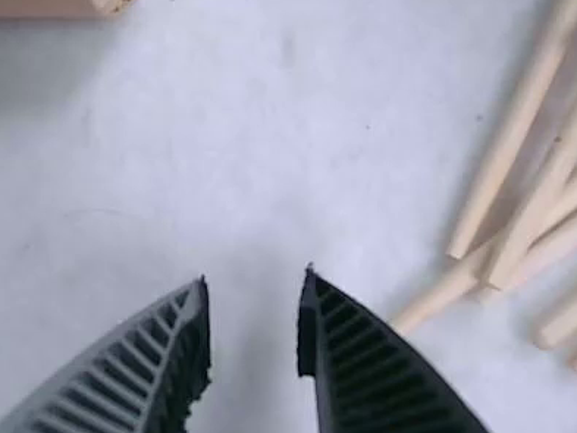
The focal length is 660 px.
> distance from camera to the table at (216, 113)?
15.7 centimetres
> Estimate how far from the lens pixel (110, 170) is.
16.3 centimetres
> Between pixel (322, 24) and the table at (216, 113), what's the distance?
3.3 centimetres
